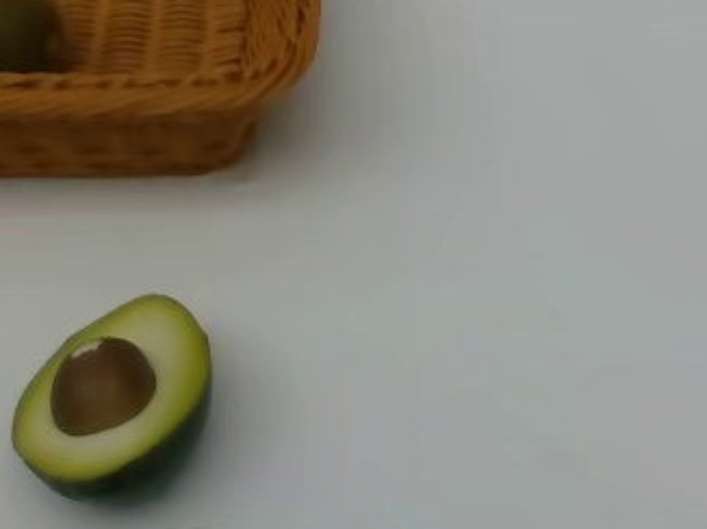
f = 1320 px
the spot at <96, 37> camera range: 620 millimetres
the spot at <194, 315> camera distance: 508 millimetres
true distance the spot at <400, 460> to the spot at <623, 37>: 267 millimetres
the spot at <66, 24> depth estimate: 626 millimetres
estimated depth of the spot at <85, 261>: 525 millimetres
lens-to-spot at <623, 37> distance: 633 millimetres
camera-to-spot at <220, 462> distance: 461 millimetres
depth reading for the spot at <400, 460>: 465 millimetres
